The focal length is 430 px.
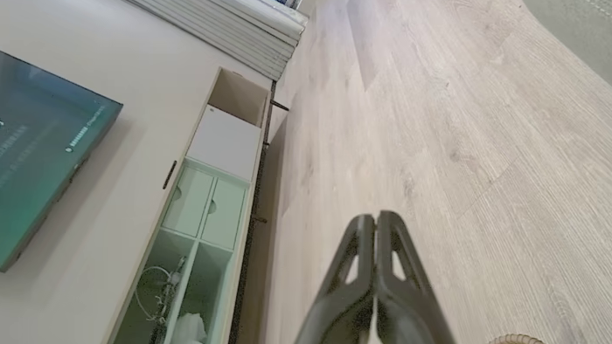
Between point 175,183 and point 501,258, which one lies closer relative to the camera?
point 501,258

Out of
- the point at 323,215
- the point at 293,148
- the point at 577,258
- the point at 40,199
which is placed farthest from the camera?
the point at 293,148

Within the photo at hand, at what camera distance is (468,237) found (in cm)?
77.4

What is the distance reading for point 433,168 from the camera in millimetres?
975

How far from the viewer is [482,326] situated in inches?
26.18

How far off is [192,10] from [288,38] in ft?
2.482

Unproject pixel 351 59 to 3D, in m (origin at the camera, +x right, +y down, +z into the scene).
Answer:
(0.209, -0.513, 1.970)

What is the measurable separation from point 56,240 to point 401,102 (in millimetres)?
1419

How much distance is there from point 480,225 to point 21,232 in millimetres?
1595

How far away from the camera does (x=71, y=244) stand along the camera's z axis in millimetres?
1826

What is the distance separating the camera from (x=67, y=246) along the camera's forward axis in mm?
1814

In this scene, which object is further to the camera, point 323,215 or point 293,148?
point 293,148

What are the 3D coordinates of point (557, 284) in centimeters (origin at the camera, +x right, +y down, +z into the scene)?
(34.7, 15.8, 56.3)

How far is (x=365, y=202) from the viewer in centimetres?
125.1

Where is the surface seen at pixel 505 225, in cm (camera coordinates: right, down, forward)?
(33.5, 9.2, 69.5)

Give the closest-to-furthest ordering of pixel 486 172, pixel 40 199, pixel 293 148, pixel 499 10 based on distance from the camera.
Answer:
pixel 486 172 → pixel 499 10 → pixel 40 199 → pixel 293 148

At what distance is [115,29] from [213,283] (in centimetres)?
216.1

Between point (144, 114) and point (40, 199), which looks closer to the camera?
point (40, 199)

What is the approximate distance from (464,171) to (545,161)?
0.208 m

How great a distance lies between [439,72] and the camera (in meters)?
1.117

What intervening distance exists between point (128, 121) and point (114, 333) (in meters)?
1.432

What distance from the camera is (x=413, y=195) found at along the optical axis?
1.010 m

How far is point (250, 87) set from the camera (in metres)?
2.727
